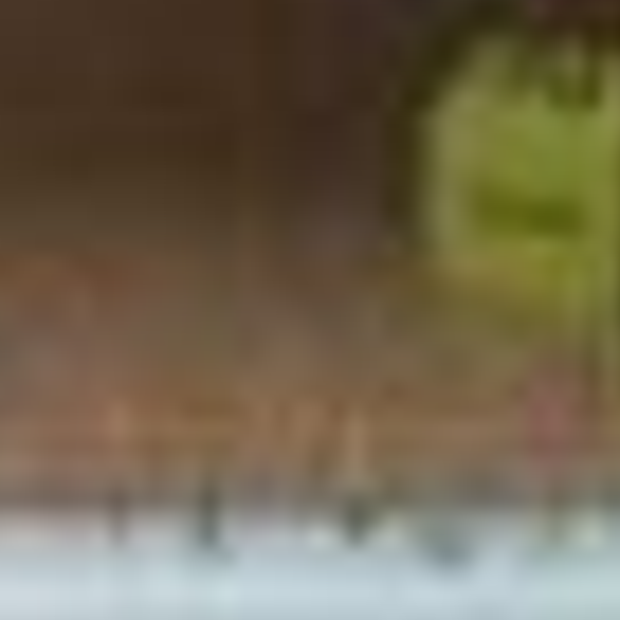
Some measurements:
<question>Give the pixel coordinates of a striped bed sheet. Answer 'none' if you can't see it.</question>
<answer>none</answer>
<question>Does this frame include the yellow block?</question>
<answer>yes</answer>
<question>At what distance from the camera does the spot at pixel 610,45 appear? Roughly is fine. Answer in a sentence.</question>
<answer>Looking through the camera, the spot at pixel 610,45 is about 439 mm away.</answer>
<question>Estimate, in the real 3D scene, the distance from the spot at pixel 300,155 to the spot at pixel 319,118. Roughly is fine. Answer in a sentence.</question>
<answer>The spot at pixel 300,155 and the spot at pixel 319,118 sit about 19 mm from each other.</answer>
